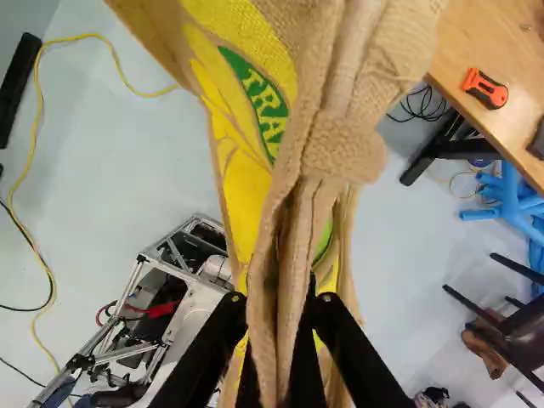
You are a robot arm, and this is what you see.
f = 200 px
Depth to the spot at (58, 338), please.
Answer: about 127.8 centimetres
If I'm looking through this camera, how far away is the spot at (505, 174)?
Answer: about 112.2 centimetres
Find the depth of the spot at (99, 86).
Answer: about 95.9 centimetres
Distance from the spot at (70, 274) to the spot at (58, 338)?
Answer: about 52.2 centimetres
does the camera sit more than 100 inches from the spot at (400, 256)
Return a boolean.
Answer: false
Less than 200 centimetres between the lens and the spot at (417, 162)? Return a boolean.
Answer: true
